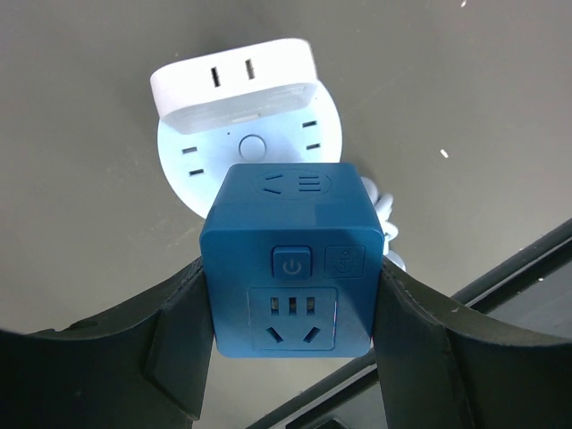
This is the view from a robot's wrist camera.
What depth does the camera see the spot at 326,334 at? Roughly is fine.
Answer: 5 inches
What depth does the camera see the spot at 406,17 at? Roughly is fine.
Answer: 8 inches
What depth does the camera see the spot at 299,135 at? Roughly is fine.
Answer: 8 inches
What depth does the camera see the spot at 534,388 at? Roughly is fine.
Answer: 2 inches
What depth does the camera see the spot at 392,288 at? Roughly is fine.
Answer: 4 inches
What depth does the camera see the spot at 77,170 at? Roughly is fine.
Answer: 8 inches
